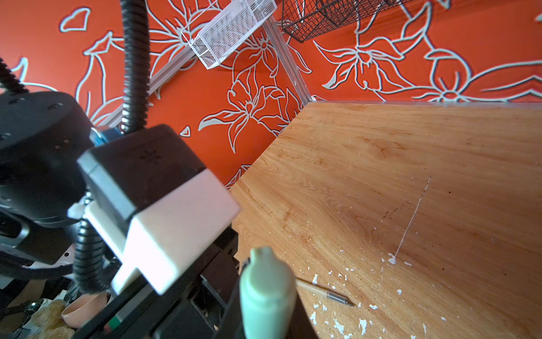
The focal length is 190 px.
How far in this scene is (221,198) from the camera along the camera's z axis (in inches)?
2.68

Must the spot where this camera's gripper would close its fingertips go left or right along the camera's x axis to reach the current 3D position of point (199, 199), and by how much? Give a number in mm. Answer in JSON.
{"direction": "left", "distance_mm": 21}

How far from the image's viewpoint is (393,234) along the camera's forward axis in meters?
0.341

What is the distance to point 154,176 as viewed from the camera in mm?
61

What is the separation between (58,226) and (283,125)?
809 millimetres

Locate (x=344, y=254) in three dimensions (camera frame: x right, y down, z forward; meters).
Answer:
(0.154, 0.164, 0.366)

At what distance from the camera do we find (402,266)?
0.306m

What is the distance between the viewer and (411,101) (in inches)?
20.80

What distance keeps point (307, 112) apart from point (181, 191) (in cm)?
79.6

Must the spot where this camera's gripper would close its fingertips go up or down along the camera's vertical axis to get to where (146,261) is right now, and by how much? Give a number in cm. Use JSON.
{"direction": "up", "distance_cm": 2.2}

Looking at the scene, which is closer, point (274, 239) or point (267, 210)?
point (274, 239)

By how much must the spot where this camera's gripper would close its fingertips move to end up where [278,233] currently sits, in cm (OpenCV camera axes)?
(3.7, 11.6, 39.3)

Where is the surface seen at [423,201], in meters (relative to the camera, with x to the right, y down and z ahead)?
(0.290, 0.064, 0.347)

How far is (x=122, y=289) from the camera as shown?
0.102 meters

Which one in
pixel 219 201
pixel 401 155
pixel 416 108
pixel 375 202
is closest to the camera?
pixel 219 201

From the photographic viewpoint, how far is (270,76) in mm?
787

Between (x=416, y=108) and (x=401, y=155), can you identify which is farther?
(x=416, y=108)

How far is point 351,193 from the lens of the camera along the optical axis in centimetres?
44.1

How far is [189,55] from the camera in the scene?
0.617 metres

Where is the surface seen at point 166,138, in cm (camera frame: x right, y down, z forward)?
(-3.6, -0.9, 7.0)

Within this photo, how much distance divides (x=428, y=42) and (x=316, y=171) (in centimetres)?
37.0

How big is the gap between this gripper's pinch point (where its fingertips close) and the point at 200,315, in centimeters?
4.3

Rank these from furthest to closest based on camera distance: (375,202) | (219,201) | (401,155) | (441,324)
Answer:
(401,155)
(375,202)
(441,324)
(219,201)

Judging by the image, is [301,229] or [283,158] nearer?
[301,229]

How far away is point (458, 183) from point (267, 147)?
63.0 cm

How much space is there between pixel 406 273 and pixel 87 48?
86.2cm

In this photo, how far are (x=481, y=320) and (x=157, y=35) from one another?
0.874m
